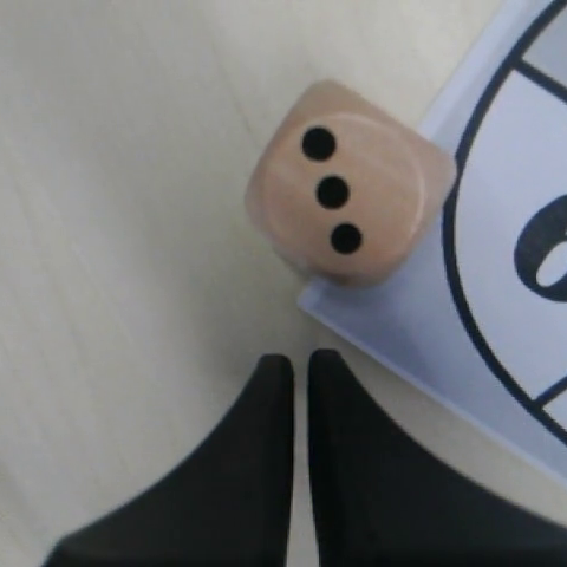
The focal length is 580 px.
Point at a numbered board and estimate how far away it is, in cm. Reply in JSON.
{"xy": [561, 391], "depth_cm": 12.7}
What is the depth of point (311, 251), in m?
0.100
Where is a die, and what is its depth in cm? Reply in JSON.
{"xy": [351, 182], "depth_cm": 9.6}
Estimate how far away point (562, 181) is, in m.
0.119
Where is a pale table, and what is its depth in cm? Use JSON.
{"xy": [78, 177], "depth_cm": 13.3}
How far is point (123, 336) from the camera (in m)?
0.140
